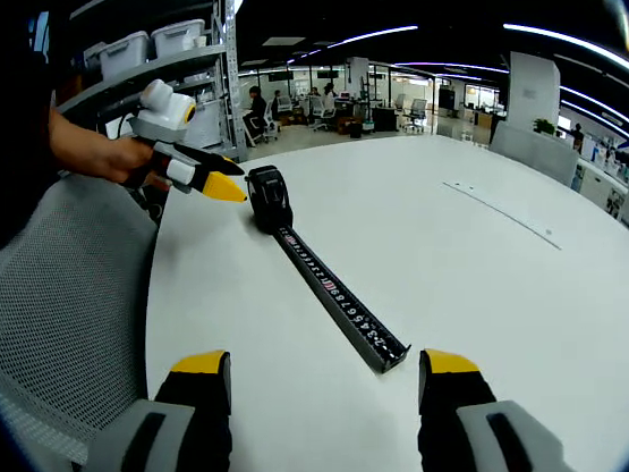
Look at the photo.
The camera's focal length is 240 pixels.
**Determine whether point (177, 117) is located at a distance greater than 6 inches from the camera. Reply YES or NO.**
YES

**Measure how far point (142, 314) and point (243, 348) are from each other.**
7.9 inches

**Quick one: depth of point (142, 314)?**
10.4 inches

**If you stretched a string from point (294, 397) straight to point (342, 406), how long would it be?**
1.5 inches

